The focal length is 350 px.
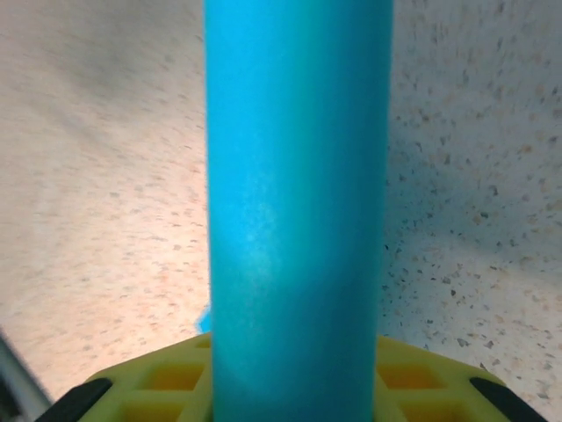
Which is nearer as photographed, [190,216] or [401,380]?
[401,380]

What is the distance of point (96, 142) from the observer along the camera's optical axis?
0.872ft

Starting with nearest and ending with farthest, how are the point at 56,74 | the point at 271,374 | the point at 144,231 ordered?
the point at 271,374 → the point at 144,231 → the point at 56,74

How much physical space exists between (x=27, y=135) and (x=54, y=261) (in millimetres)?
122

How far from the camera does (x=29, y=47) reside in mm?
314

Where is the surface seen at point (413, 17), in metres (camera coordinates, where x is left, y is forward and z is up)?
(-0.060, 0.155, 0.090)

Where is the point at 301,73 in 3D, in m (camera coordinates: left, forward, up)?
(-0.002, 0.044, 0.018)

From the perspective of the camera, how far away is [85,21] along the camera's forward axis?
10.75 inches

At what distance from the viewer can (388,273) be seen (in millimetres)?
160

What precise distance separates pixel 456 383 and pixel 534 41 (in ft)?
0.457

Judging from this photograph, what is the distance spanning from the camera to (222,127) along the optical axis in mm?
48

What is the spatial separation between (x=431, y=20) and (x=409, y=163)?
0.064m

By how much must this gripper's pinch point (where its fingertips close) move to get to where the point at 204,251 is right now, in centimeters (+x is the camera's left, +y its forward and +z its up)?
(5.0, 12.0, 1.2)

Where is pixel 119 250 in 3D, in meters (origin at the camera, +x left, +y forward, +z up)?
(0.119, 0.252, -0.026)

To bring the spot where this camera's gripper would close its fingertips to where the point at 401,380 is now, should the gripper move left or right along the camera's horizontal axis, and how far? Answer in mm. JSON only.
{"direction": "right", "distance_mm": 23}

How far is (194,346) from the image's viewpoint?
7.6 centimetres

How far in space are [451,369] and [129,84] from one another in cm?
26.2

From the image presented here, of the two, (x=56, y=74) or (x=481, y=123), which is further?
(x=56, y=74)

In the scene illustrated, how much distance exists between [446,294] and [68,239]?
0.928ft

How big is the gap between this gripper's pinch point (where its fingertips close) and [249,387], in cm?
4.4

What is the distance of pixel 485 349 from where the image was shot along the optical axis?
141mm

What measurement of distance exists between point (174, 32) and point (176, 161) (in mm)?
86

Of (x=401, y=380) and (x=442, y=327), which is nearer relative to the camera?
(x=401, y=380)

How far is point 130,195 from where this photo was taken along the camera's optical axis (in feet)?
0.807

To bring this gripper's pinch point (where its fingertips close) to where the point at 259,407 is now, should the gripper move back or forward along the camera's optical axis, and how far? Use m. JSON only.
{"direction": "back", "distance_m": 0.043}

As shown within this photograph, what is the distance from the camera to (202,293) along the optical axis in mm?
214

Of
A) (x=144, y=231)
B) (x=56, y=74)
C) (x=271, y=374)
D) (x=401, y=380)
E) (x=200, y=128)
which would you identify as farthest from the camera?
(x=56, y=74)
